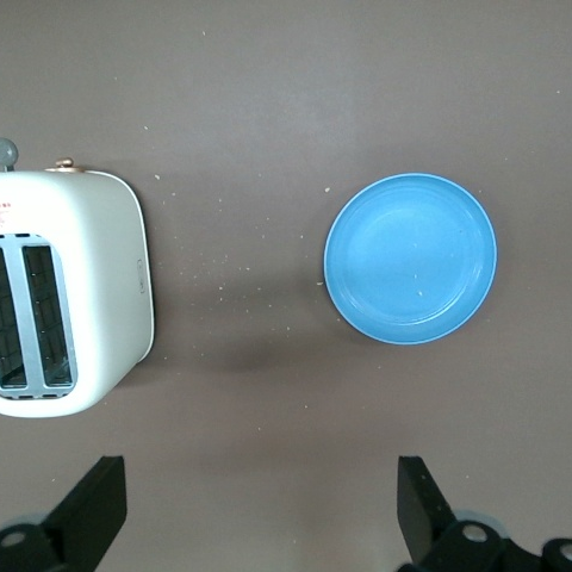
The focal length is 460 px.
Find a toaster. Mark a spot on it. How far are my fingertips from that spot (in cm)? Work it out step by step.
Where the fingertips would meet: pixel (263, 465), depth ≈ 16.4 cm
Toaster: pixel (43, 249), depth ≈ 41.7 cm
Forward = object depth − fingertip depth = 41.7 − 16.4 = 25.3 cm
Right of the fingertips ≈ -21.6 cm
Down from the fingertips ≈ -10.0 cm
Total distance = √(forward² + right² + down²) = √(25.3² + (-21.6)² + (-10.0)²) = 34.7 cm
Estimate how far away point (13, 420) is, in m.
0.599
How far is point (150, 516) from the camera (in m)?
0.632
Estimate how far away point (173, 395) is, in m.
0.592
